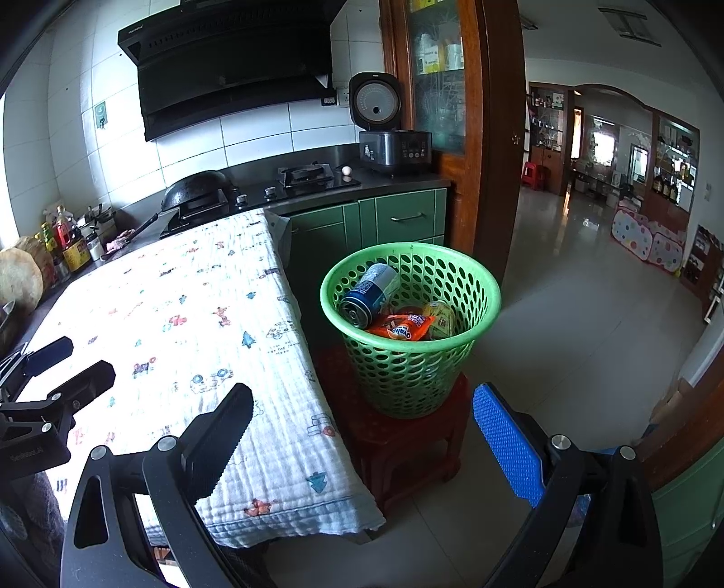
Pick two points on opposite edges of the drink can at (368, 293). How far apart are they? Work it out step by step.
Real size: about 5.4 cm
Endpoints: (357, 284), (383, 305)
Size in the image = sqrt((383 - 357)^2 + (305 - 284)^2) = 33 px
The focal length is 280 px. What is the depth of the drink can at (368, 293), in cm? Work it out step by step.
Depth = focal length * real size / size in the image = 280 * 5.4 / 33 = 45.8 cm
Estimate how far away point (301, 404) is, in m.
0.237
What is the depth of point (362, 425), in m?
0.493
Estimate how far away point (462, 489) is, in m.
0.765
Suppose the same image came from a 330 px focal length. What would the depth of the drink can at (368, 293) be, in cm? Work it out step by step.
Depth = focal length * real size / size in the image = 330 * 5.4 / 33 = 54.0 cm
